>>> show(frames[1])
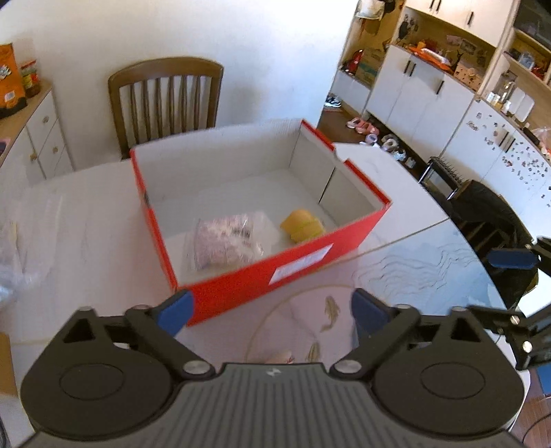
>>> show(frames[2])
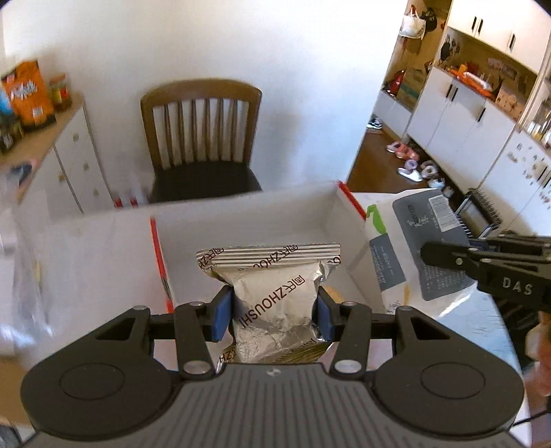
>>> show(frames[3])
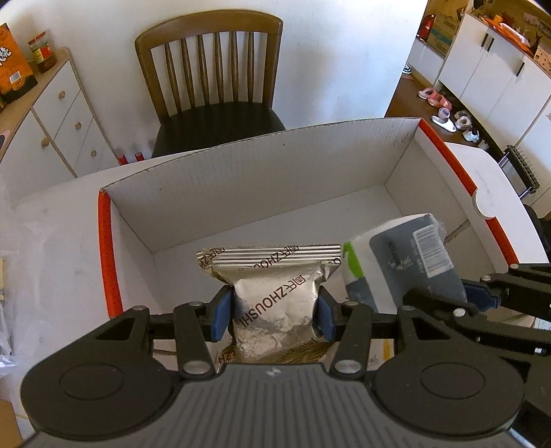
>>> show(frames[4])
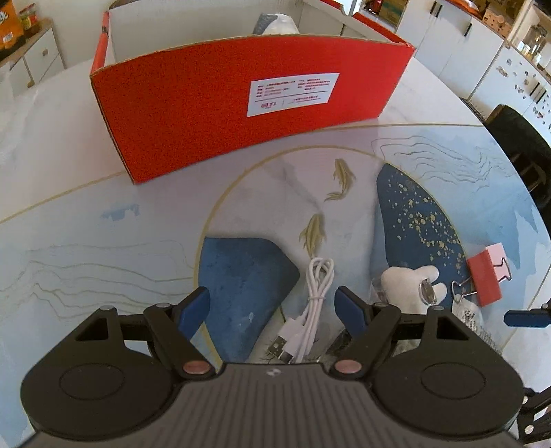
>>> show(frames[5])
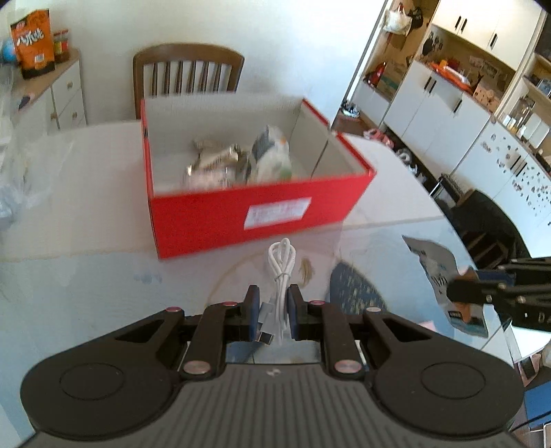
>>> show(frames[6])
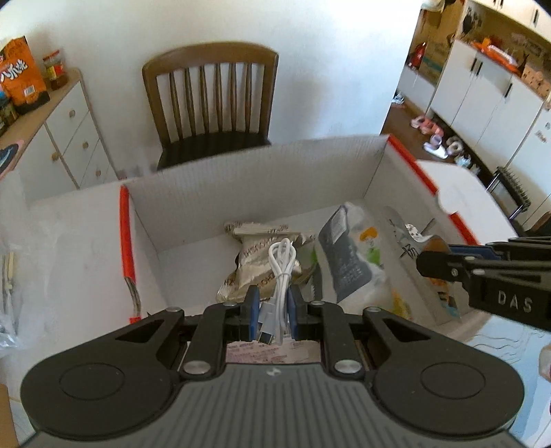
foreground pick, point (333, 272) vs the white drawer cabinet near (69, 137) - Point (333, 272).
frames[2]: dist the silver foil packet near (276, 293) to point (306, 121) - 111.0 cm.
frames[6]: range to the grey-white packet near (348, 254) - 19.5 cm.
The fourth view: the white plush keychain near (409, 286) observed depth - 15.8 cm.
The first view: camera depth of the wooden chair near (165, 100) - 91.7 cm.
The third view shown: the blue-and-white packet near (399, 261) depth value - 14.9 cm.
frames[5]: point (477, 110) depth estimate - 139.2 cm.
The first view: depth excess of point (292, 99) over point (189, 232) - 82.4 cm.
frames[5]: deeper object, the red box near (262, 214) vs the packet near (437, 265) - The red box.
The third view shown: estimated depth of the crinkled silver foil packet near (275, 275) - 14.6 cm.
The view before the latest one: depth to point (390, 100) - 226.1 cm.
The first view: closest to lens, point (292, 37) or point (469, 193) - Point (469, 193).
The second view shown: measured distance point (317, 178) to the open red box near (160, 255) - 123.9 cm.
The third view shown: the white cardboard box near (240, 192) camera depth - 21.0 cm.
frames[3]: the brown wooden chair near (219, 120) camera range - 81.6 cm.
